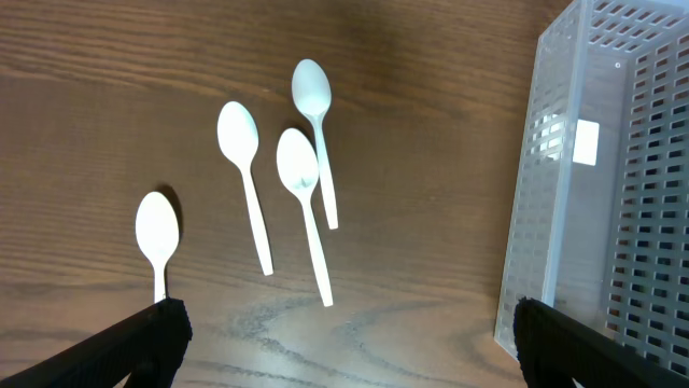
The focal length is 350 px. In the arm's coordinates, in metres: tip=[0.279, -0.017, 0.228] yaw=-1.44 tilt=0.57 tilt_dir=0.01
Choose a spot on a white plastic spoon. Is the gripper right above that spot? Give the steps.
White plastic spoon: pixel (312, 96)
Spot straight below the gripper: (325, 256)
Offset right in the image ~ -0.016 m
Offset up in the image ~ 0.153 m
Image right, in the arm's axes = (cos(yaw), sin(yaw)) = (cos(-1.44), sin(-1.44)) = (0.130, -0.991)
Image up, in the arm's axes = (-sin(yaw), cos(yaw)) = (0.991, 0.130)
Move = offset right * image right + offset up * image up = -0.016 * (0.130, -0.991) + 0.153 * (0.991, 0.130) = (0.150, 0.036) m
New position = tip + move = (0.279, -0.017) + (0.150, 0.036) = (0.429, 0.019) m
Length of the move = sqrt(0.150**2 + 0.036**2) = 0.154 m
Lined up (within 0.02 m)? 0.154 >= 0.02, so no
